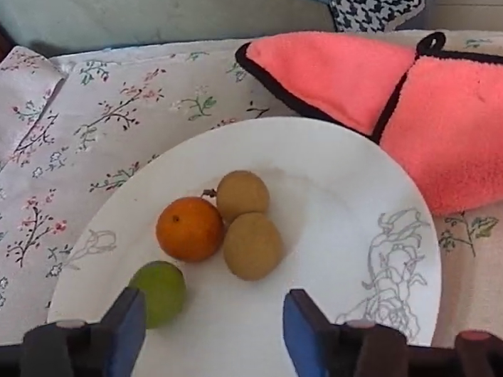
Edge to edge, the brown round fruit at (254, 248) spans 2.9 cm.
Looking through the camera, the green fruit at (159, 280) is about 24.7 cm away.
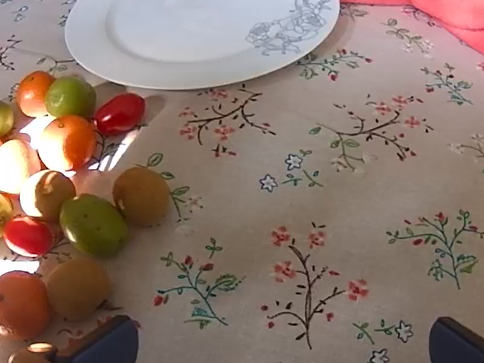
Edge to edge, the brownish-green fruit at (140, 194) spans 2.6 cm.
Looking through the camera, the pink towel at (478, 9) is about 30.8 cm away.
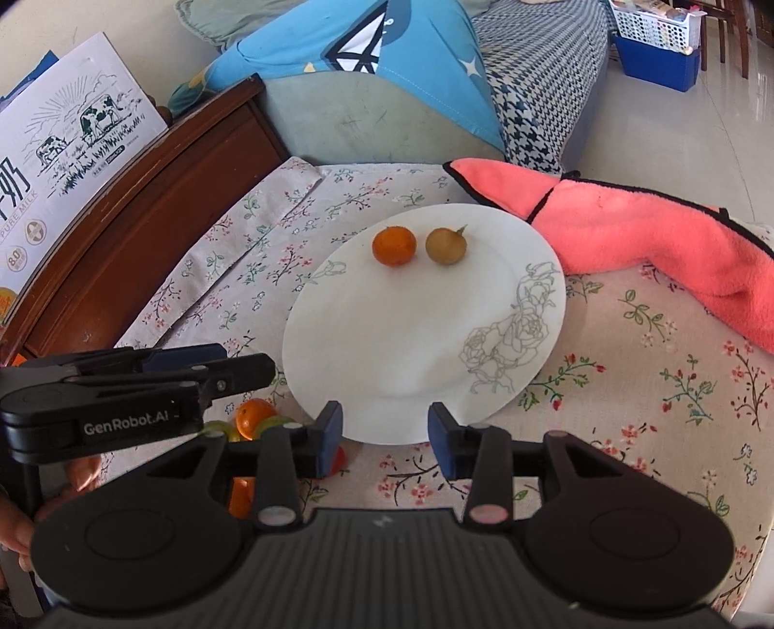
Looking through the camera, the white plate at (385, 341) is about 24.5 cm away.
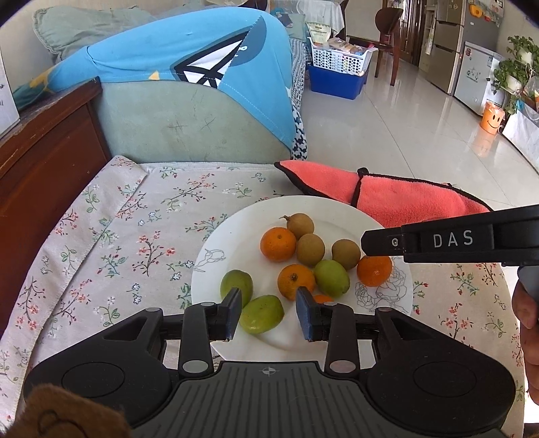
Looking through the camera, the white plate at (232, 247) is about 25.0 cm away.
